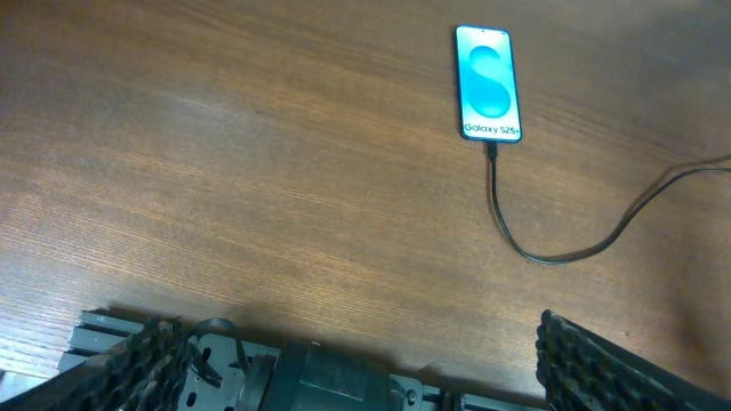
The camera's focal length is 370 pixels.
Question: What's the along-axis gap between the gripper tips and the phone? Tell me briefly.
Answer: Approximately 415mm.

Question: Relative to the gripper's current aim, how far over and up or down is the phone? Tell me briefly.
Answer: 147mm to the right and 20mm up.

